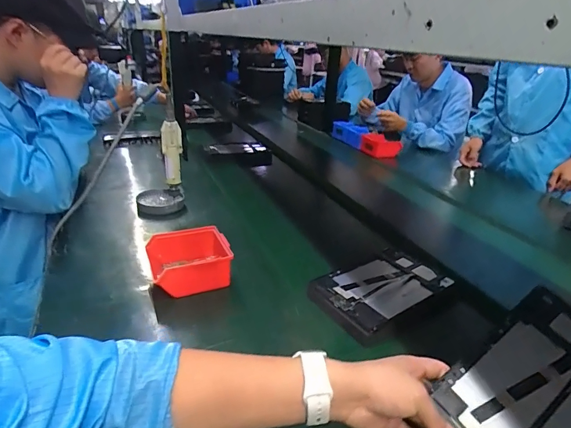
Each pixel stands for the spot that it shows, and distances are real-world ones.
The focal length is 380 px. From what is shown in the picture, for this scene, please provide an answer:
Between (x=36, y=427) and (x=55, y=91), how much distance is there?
730 mm

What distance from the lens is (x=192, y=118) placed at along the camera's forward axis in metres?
1.805

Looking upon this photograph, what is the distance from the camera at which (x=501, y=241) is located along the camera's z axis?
49.02 inches

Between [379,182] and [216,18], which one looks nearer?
[216,18]

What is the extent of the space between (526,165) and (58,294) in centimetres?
140.2

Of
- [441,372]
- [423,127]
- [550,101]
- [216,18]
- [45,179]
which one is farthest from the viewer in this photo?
[423,127]

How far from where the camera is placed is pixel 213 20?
921 millimetres

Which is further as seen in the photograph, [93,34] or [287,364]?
[93,34]

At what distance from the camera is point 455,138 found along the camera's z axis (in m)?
1.603

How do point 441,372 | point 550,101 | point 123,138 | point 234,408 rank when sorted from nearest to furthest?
1. point 234,408
2. point 441,372
3. point 550,101
4. point 123,138

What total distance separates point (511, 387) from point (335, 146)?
1.482 meters

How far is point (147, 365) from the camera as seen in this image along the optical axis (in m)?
0.335

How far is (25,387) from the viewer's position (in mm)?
261

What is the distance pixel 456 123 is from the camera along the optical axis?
164.4 centimetres

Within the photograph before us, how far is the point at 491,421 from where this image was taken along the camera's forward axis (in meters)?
0.396

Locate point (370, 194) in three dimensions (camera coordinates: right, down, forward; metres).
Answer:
(0.411, -0.094, 1.821)

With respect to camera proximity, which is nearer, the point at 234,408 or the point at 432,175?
the point at 234,408

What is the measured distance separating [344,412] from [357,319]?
0.738 ft

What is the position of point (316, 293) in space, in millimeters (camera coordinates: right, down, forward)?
(52, 133, 634)

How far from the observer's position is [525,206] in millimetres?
1345

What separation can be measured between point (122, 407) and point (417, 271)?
1.902ft

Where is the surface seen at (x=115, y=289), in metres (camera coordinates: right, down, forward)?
(-0.281, 0.125, 0.625)

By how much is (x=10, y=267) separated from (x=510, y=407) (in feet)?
3.090
